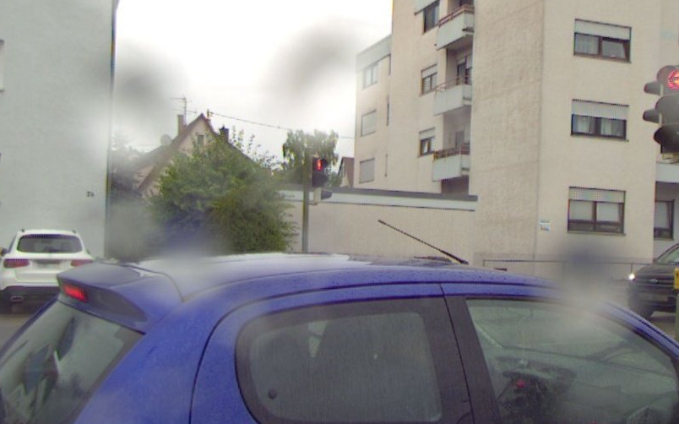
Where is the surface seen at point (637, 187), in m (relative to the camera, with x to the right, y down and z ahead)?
(10.97, -0.88, 30.83)

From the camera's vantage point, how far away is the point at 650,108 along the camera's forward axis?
26.4 feet

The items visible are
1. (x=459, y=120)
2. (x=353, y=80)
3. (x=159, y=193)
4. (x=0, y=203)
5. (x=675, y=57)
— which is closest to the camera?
(x=675, y=57)

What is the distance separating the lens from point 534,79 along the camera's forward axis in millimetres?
29605

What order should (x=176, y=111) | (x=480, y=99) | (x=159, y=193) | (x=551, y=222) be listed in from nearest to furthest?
(x=159, y=193) → (x=551, y=222) → (x=480, y=99) → (x=176, y=111)

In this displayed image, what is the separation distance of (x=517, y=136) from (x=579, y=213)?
3497 millimetres

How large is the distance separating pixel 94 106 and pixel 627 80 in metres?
19.7

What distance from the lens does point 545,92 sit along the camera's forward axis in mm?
29647

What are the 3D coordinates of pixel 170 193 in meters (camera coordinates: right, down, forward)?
(-3.62, -0.36, 17.80)

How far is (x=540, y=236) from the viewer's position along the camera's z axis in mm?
29443

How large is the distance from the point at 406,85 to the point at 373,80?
9.59m

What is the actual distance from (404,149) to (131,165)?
98.9 ft

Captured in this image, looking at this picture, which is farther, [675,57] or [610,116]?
[610,116]

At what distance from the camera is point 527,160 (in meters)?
29.8

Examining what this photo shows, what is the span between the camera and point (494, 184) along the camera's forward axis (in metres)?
31.9

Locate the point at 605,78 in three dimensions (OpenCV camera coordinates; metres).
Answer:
(9.64, -4.63, 30.51)

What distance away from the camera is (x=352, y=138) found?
5232cm

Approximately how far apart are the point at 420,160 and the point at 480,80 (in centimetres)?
576

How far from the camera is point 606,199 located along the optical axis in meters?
30.6

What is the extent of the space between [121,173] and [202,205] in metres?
46.6

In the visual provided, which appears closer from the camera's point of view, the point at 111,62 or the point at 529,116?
the point at 111,62

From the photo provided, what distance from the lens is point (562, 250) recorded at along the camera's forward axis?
29718mm

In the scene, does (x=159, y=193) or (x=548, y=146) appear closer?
(x=159, y=193)
